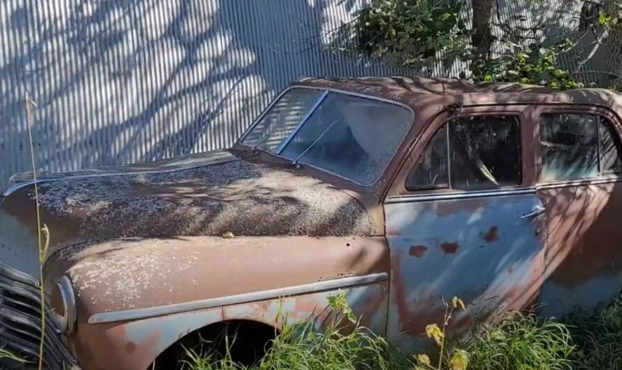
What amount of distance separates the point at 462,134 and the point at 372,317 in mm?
1130

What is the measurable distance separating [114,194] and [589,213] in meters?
2.67

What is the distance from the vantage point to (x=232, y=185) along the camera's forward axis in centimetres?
390

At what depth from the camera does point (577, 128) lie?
4.48 meters

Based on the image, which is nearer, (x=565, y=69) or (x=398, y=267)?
(x=398, y=267)

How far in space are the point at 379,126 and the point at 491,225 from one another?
2.61ft

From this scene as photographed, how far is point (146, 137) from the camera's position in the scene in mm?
7691

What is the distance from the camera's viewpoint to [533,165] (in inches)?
165

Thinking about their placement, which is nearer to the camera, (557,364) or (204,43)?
(557,364)

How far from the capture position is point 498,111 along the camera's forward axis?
4126 millimetres

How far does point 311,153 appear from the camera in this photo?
423 cm

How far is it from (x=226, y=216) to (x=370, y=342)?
3.02 feet

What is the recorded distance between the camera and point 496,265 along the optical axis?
3.96m

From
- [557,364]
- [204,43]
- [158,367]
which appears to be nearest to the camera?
[158,367]

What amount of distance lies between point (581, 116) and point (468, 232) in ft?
3.96

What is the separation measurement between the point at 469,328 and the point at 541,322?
0.50 meters

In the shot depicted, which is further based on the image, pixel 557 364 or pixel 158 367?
pixel 557 364

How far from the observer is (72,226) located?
3384 mm

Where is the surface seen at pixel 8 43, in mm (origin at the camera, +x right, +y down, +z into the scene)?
(-2796, -1307, 6917)

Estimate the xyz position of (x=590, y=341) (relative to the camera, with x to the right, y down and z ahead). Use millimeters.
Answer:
(1586, 891, 4250)

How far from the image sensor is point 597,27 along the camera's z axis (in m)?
7.71

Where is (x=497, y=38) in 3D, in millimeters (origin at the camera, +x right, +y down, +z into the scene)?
(1908, -1499, 7631)

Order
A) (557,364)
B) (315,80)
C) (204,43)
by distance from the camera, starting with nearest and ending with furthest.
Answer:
(557,364)
(315,80)
(204,43)
